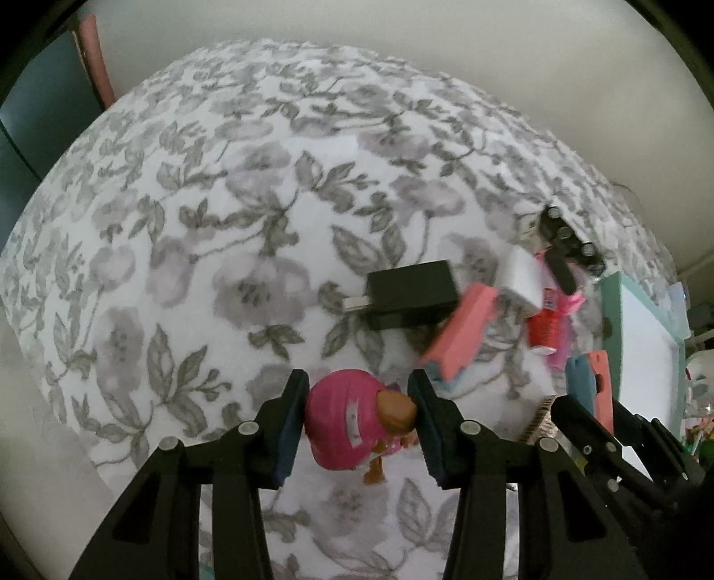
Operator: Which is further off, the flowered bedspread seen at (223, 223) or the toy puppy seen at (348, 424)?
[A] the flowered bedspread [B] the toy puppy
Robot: [A]
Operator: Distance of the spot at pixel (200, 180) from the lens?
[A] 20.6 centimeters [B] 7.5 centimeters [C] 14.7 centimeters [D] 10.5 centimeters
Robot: [A]
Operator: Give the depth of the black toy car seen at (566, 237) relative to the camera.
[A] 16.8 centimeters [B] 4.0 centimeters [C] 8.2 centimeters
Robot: [A]
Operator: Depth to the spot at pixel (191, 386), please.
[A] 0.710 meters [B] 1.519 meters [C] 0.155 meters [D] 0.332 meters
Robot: [C]
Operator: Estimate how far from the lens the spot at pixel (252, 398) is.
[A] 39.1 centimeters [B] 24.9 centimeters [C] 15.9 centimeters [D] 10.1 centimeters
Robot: [C]
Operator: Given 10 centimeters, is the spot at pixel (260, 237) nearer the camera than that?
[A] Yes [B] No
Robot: [B]
